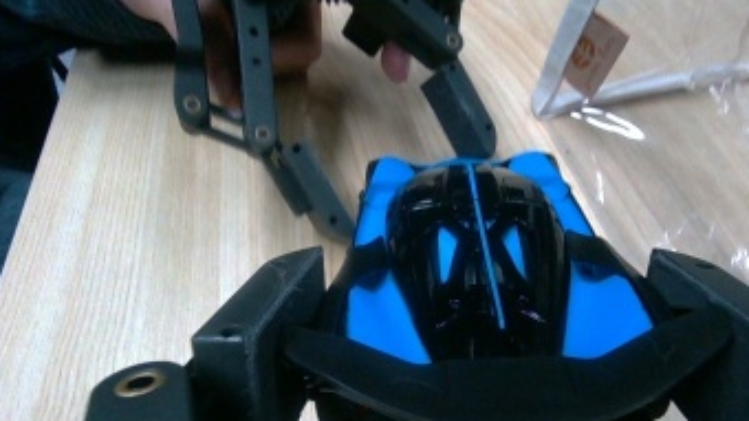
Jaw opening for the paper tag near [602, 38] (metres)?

0.016

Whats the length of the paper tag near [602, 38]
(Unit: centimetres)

2.8

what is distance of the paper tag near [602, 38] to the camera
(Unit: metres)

0.184

